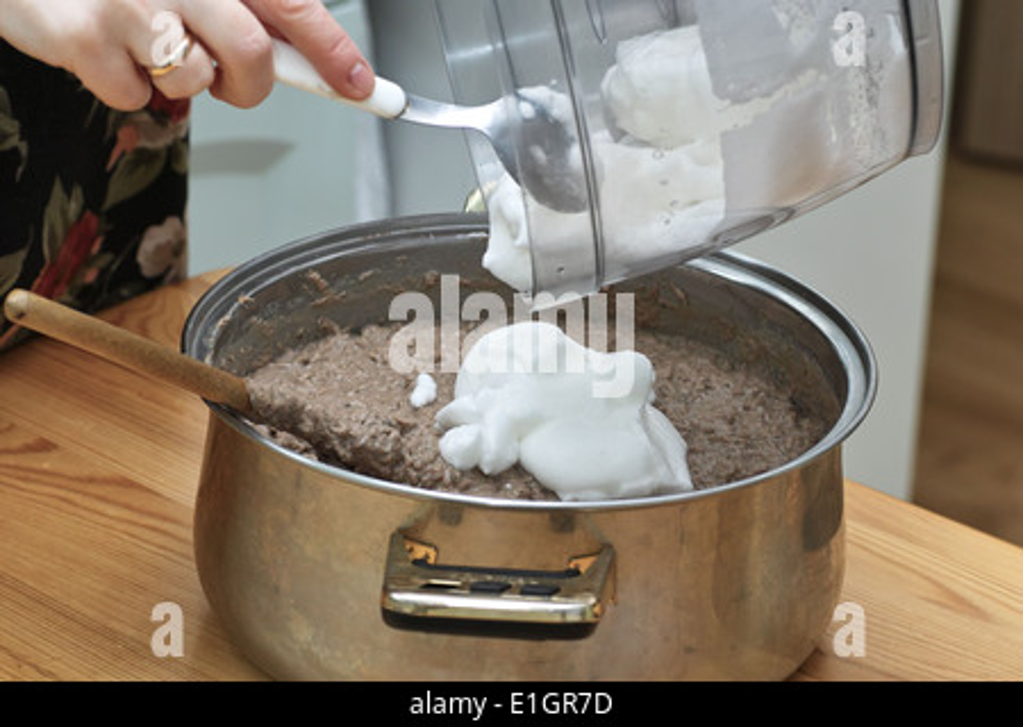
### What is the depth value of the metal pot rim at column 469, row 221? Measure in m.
0.881

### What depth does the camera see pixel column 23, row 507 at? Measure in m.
0.842

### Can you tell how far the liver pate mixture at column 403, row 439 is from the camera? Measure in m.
0.798

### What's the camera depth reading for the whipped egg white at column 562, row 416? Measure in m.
0.777

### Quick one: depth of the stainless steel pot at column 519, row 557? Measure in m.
0.685

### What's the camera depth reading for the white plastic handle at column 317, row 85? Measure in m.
0.736

